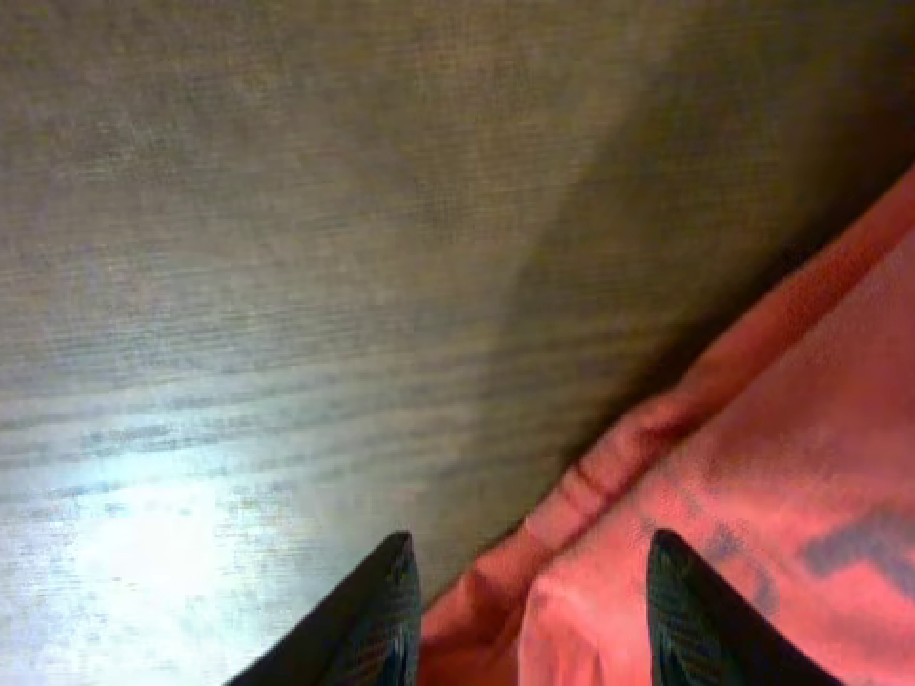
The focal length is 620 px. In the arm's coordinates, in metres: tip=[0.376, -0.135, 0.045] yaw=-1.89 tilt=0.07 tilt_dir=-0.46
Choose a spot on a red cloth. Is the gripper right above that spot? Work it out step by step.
Red cloth: at (902, 378)
Spot straight below the gripper: (532, 400)
Gap right in the picture ≈ 0.068 m
Gap up in the picture ≈ 0.018 m
Picture right, in the arm's axes = (cos(yaw), sin(yaw)) = (cos(-1.89), sin(-1.89)) = (-0.314, -0.949)
Picture up, in the arm's axes = (-sin(yaw), cos(yaw)) = (0.949, -0.314)
Move = gap right * picture right + gap up * picture up = 0.068 * (-0.314, -0.949) + 0.018 * (0.949, -0.314) = (-0.004, -0.070) m
New position = tip + move = (0.376, -0.135) + (-0.004, -0.070) = (0.372, -0.205) m
Distance to move = sqrt((-0.004)^2 + (-0.070)^2) = 0.070 m
Lined up (within 0.02 m)? 0.070 >= 0.02, so no
